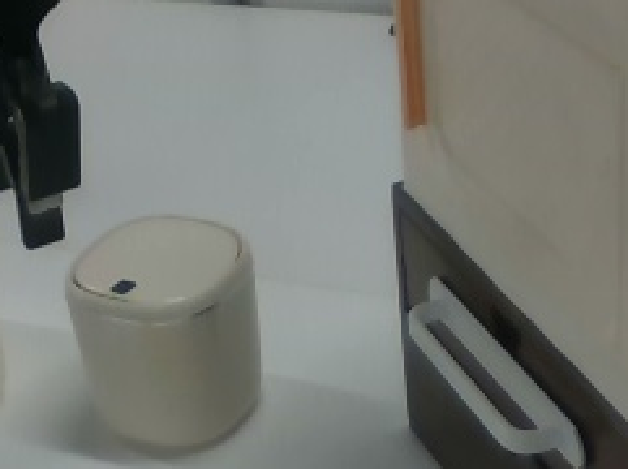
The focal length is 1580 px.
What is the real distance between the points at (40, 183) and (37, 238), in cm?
4.9
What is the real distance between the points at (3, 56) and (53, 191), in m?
0.069
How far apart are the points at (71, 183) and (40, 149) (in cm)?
3.2
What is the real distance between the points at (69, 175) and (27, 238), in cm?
5.4
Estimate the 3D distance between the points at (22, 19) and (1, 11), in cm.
1.1
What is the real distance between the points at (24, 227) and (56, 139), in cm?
7.0
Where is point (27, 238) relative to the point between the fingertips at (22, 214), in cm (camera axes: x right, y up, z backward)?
0.6, -1.5, 3.2
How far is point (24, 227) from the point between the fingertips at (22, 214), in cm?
3.8
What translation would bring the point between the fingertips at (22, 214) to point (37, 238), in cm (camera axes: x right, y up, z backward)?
1.2, -1.5, 3.8
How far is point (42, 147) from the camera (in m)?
0.726
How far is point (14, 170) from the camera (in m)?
0.761
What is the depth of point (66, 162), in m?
0.747
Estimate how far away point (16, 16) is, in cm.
71.3
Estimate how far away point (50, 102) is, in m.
0.714
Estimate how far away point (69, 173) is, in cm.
74.9
